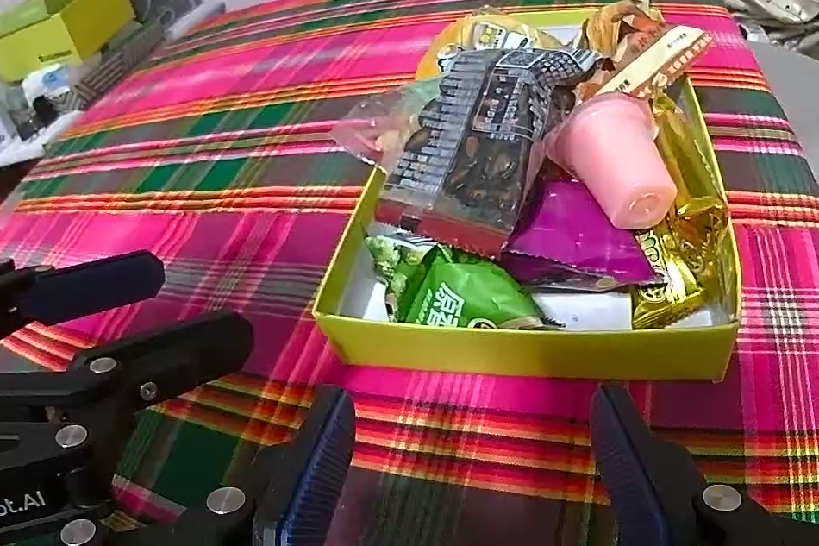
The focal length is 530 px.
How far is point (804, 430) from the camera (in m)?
0.153
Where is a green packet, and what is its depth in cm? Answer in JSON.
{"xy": [440, 287], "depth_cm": 17.9}
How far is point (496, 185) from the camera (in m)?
0.171
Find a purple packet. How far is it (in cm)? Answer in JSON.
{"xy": [565, 244], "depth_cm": 18.3}
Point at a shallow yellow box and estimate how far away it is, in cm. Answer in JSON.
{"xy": [655, 354], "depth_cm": 16.8}
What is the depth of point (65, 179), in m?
0.426
